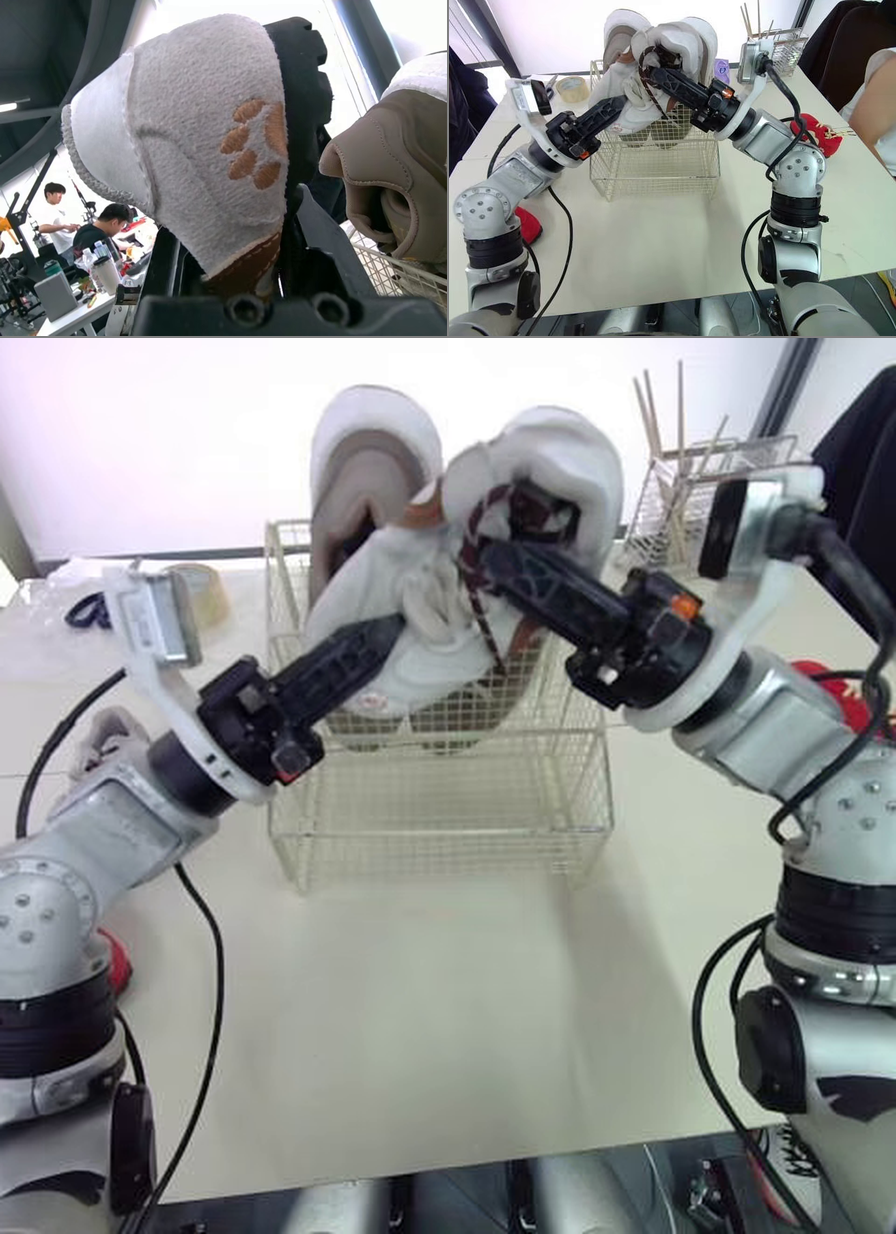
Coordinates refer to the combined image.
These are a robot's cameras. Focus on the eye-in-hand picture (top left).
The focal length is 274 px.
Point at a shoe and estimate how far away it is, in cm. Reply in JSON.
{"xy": [203, 140], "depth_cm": 5.7}
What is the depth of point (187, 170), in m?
0.058
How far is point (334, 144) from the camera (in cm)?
19.4
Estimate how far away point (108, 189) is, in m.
0.069
